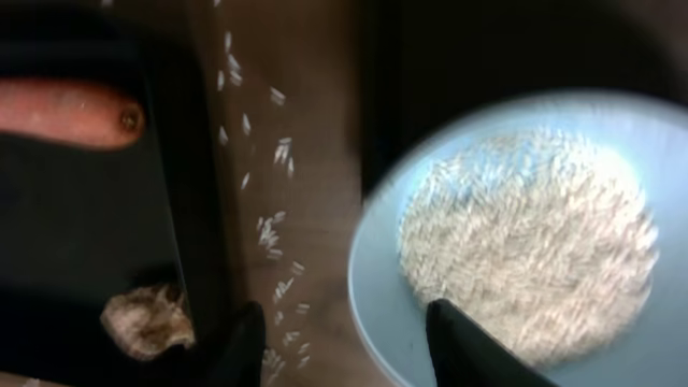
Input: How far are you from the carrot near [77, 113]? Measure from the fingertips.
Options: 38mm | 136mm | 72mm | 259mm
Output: 136mm
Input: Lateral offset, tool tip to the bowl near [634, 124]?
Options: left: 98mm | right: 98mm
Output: right: 98mm
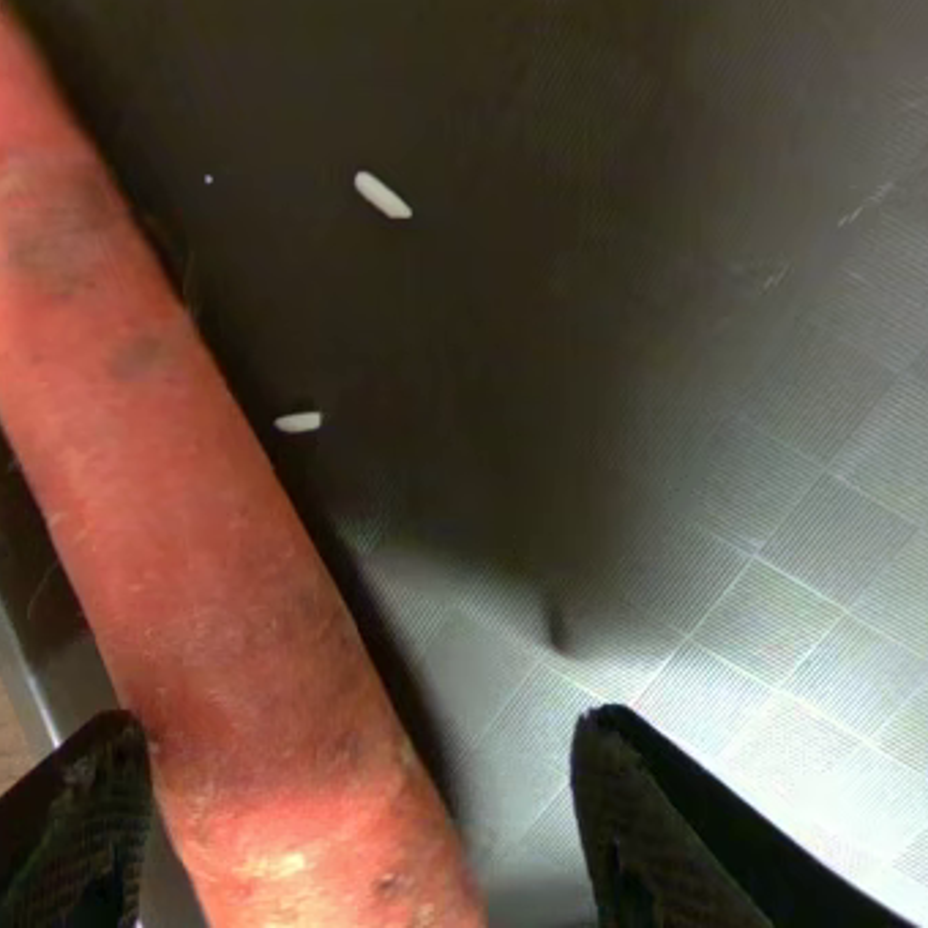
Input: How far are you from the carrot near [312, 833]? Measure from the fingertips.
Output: 9mm
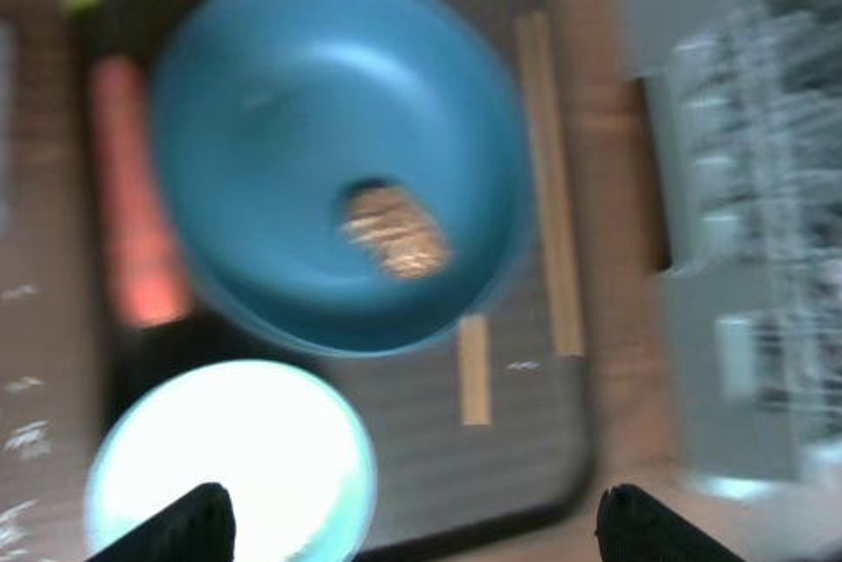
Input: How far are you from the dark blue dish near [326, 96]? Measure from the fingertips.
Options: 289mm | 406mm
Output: 289mm
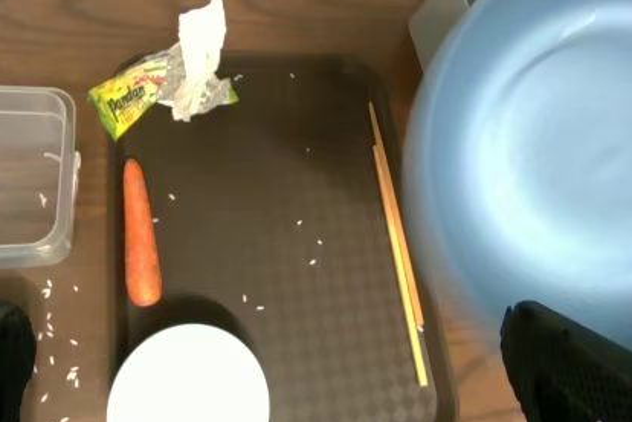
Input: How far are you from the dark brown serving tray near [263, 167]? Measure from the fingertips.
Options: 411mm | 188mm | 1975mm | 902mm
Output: 411mm
